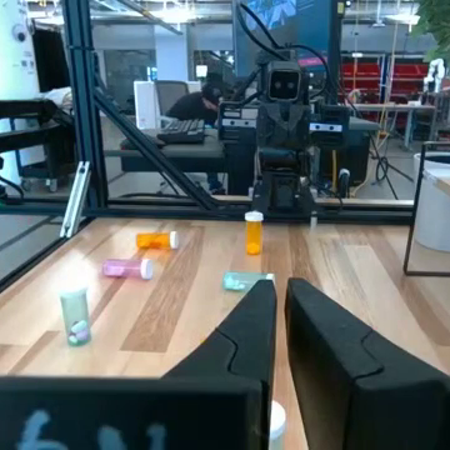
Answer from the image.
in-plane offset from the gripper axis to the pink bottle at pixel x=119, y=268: Left by 17 centimeters, then down by 17 centimeters
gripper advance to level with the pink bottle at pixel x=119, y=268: 36 centimeters
